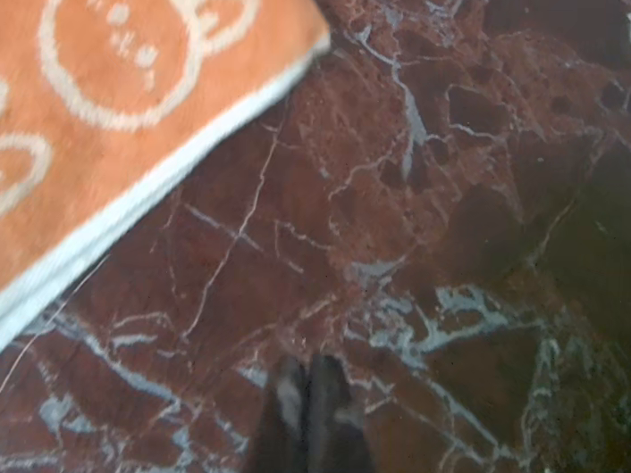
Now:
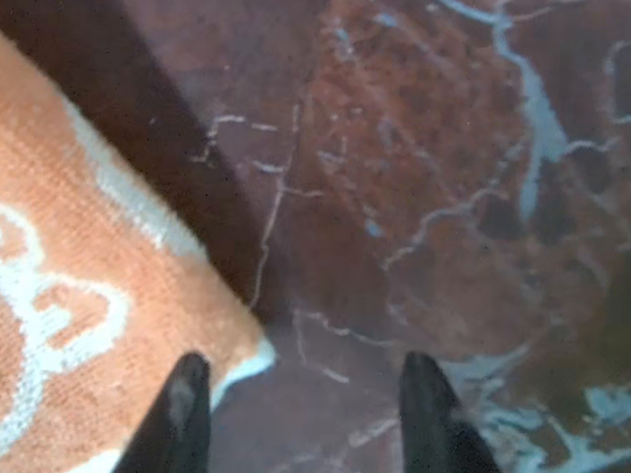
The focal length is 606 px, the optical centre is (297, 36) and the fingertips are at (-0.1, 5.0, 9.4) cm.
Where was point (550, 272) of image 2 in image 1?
[417, 210]
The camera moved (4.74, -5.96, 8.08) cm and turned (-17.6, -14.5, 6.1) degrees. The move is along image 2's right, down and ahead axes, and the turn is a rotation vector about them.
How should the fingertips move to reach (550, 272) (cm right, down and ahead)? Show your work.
Match in image 1: (417, 210)
Lens distortion: small
Corrected for the turn = (417, 210) rotated by (17.6, 14.5, -6.1) degrees = (591, 3)
Shift in y = 3 - 272 = -269 px
Pixels from centre = 3 - 36 = -33 px
Depth = (focal length × move down - pixels from centre × move ahead) / shift = (606 × (-5.96) - (-33) × 8.08) / (-269) = (-3611.76 - (-266.64)) / (-269) = -3345.12 / (-269) = 12.4 cm
Right of the camera ≈ 5.2 cm
Down from the camera ≈ 4.5 cm
From the fingertips = (right, down, depth) - fingertips = (5.2, 4.5, 12.4) - (-0.1, 5.0, 9.4) = (5.3, -0.5, 3.0) cm
Would closing now pinch that exact spot? no
